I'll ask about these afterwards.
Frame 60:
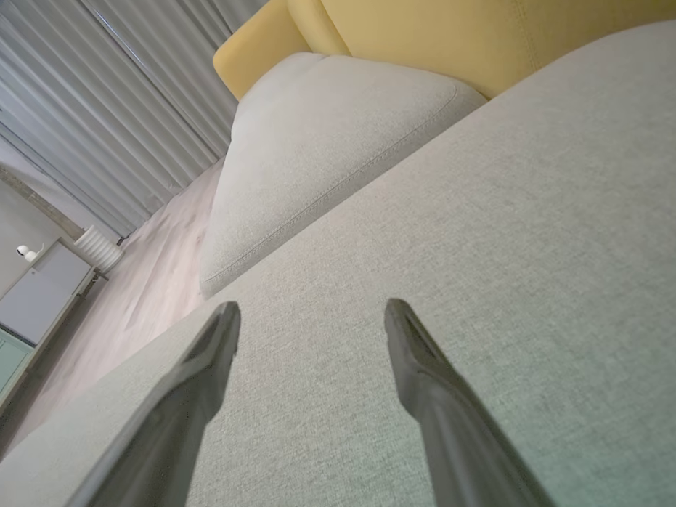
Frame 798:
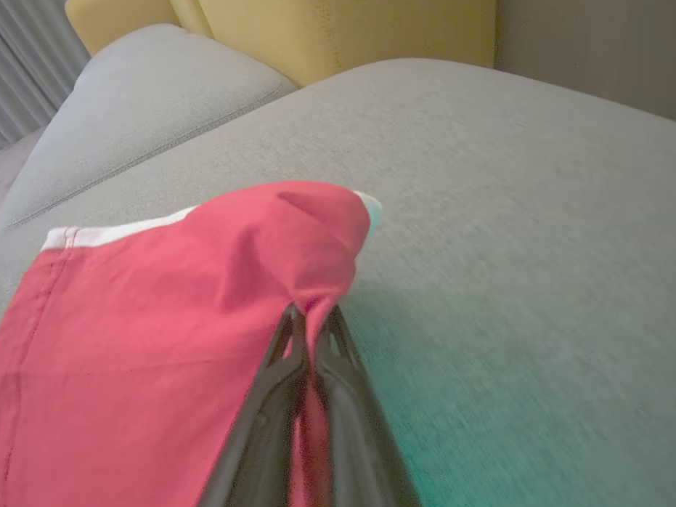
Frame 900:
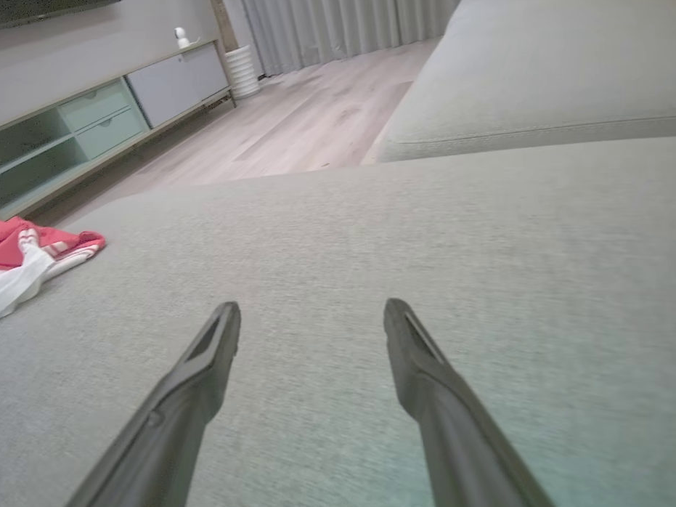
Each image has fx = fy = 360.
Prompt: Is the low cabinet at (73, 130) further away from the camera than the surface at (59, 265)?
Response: Yes.

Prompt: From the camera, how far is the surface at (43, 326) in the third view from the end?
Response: Approx. 2.08 meters.

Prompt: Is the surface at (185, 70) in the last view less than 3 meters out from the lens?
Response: Yes.

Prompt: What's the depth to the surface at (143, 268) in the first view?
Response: Approx. 2.37 meters.

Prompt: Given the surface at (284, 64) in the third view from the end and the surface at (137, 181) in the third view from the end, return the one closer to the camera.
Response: The surface at (284, 64) in the third view from the end.

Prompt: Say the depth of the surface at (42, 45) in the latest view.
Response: Approx. 1.86 meters.

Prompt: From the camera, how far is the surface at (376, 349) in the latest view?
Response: Approx. 0.17 meters.

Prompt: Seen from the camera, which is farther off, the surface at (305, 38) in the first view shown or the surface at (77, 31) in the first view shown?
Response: The surface at (77, 31) in the first view shown.

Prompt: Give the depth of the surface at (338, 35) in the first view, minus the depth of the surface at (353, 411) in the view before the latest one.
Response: 1.39 meters.

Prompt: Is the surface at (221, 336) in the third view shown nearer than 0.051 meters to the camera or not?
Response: No.

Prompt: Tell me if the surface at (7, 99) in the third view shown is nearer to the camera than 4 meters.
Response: Yes.

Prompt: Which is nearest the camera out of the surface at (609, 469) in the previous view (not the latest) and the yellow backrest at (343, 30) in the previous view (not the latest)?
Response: The surface at (609, 469) in the previous view (not the latest).

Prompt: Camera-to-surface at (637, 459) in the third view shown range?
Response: Approx. 0.11 meters.

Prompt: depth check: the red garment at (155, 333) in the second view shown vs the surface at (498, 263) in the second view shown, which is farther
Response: The surface at (498, 263) in the second view shown.

